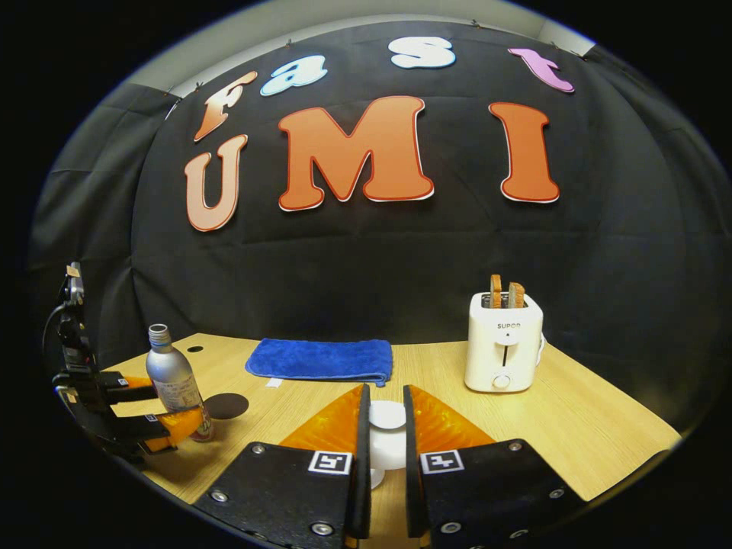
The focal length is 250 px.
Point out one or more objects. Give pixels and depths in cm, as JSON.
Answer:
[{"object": "white teacup lid", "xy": [386, 415], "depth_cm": 10.8}]

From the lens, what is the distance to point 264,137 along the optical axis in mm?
518

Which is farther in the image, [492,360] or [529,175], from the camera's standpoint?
[529,175]

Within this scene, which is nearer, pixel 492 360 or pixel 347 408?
pixel 347 408

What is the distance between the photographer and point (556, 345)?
48.1 cm

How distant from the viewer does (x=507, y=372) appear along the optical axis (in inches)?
11.65

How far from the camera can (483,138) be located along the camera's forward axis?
0.417 m

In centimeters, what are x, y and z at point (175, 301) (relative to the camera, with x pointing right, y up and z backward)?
(-71.3, -10.5, -69.7)

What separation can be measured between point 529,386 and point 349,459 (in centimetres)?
39.4

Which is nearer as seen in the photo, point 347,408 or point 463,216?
point 347,408

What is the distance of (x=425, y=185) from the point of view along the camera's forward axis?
478 millimetres

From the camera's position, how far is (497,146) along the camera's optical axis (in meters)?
0.414

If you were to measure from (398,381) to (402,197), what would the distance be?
1.393 ft

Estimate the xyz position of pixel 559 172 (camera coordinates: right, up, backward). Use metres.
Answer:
(0.440, 0.276, -0.383)

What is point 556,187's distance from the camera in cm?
39.5

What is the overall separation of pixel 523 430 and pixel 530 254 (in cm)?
42.3

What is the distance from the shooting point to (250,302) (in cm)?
62.9

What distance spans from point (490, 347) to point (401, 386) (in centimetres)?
18.1
